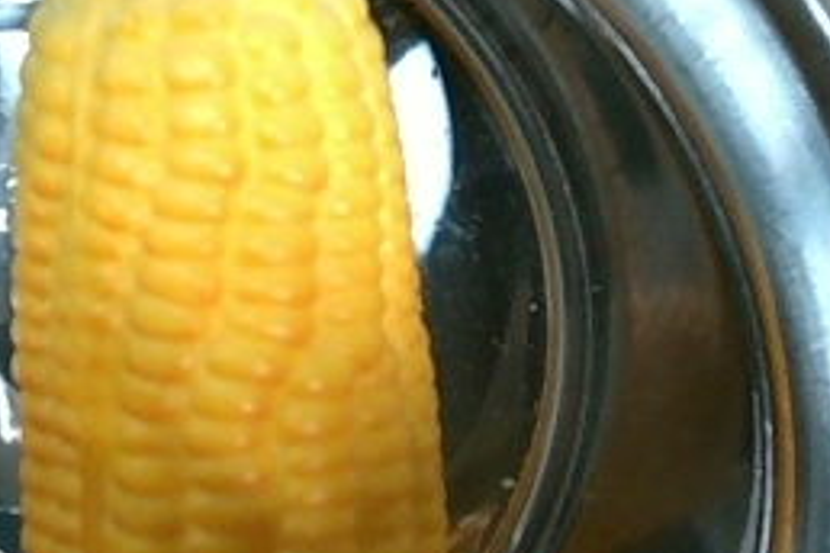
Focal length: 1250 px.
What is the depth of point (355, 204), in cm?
14.1
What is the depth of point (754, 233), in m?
0.153
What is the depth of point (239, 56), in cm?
13.5
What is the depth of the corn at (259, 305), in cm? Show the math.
Actual span ~ 4.8 cm
Endpoints: (15, 322), (420, 295)
Apparent span = sqrt((420 - 15)**2 + (322 - 295)**2) = 406 px
Depth = focal length * actual span / apparent span = 1250 * 4.8 / 406 = 14.8 cm
